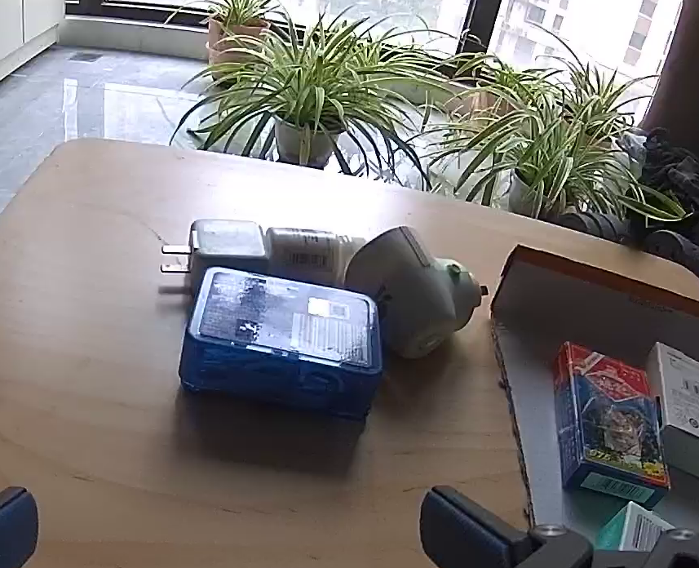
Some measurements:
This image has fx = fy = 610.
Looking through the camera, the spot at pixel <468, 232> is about 0.451 meters away.
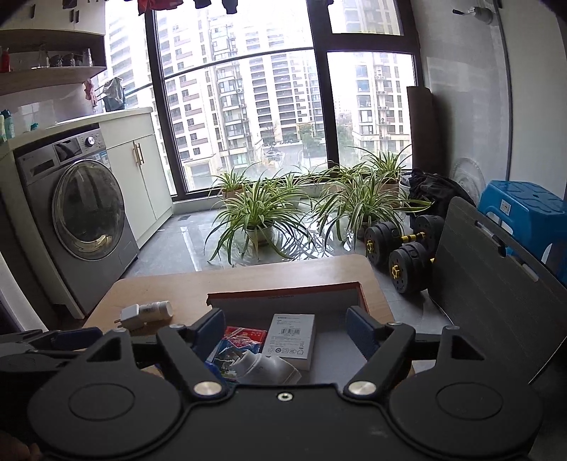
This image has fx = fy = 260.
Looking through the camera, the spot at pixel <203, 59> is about 1.484 meters away.
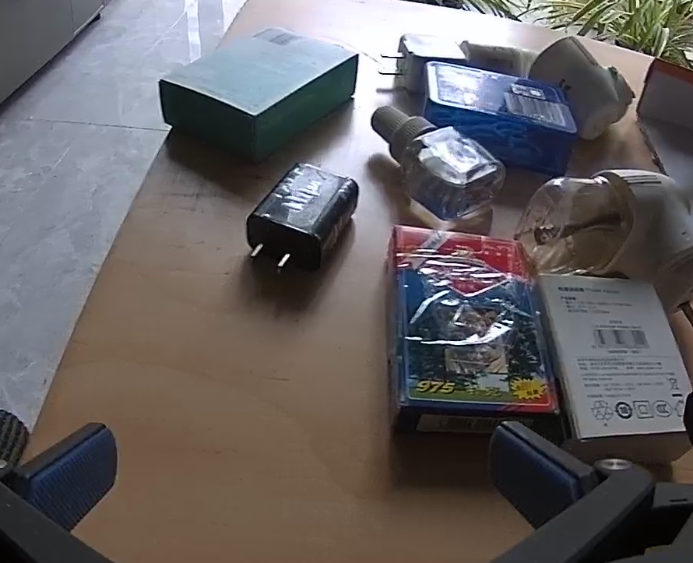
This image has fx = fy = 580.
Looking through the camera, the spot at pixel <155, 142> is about 0.924 meters away.
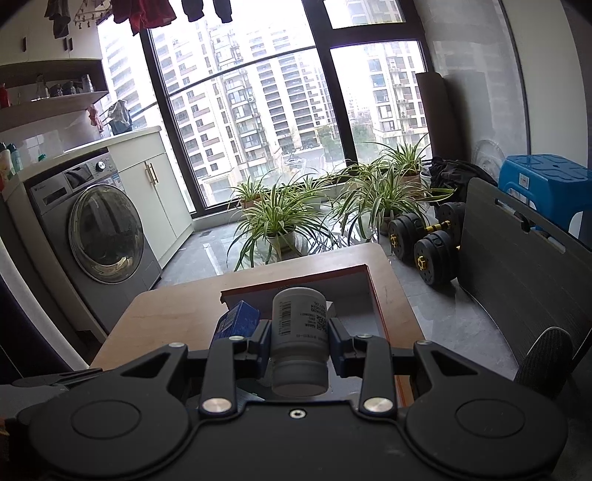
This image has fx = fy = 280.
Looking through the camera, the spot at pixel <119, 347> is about 0.437 meters away.
